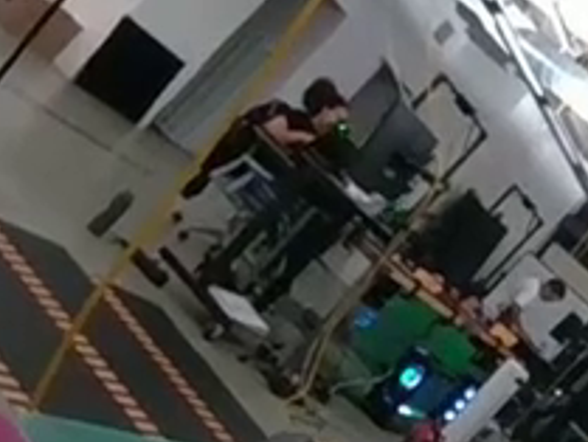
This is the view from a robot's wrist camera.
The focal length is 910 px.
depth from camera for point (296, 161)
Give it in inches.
188.9 inches

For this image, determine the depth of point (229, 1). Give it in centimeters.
594.7 centimeters

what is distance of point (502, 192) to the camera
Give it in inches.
202.8 inches

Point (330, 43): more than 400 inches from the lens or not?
No

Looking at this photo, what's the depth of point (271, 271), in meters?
4.895 meters

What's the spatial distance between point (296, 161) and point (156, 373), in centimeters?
148.6 centimeters

